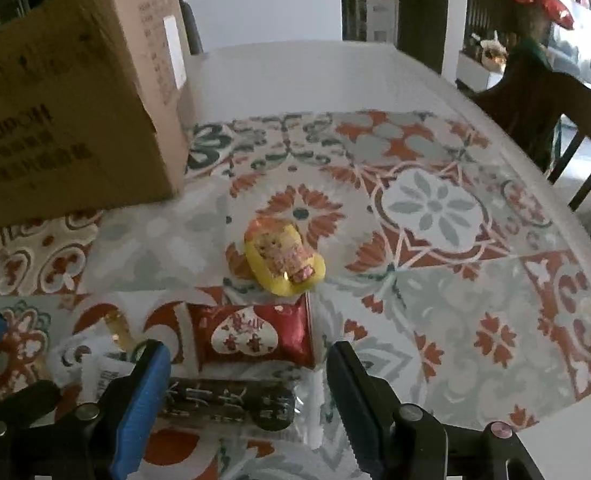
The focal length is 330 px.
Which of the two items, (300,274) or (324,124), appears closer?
(300,274)

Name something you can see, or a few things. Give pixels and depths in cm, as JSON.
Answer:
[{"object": "yellow sweet", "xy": [282, 259], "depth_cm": 15.7}, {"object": "dark packet", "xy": [228, 407], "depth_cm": 11.0}, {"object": "patterned mat", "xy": [448, 210], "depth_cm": 20.4}, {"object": "counter", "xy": [298, 65], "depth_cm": 39.9}, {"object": "red packet", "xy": [255, 334], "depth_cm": 12.8}, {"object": "cardboard box", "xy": [56, 114], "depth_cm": 14.5}]

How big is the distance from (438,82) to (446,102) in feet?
0.219

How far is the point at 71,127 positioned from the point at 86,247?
3.13 inches

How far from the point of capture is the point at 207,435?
0.374ft

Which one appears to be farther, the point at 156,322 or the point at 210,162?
the point at 210,162

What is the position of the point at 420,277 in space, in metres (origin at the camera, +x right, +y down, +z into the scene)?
(0.068, 0.019, 0.168)

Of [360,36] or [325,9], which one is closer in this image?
[325,9]

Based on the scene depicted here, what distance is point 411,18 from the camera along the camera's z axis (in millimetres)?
2436

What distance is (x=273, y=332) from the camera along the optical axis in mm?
129

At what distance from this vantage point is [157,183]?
0.198 m

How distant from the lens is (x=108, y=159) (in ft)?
0.582

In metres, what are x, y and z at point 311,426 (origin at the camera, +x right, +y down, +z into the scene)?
(0.008, 0.072, 0.115)

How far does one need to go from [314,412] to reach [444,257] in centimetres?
11.4

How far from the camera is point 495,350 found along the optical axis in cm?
13.8

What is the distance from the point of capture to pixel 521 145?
445 millimetres

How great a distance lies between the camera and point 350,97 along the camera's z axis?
1.061 feet

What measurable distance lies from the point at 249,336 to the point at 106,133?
0.141 m
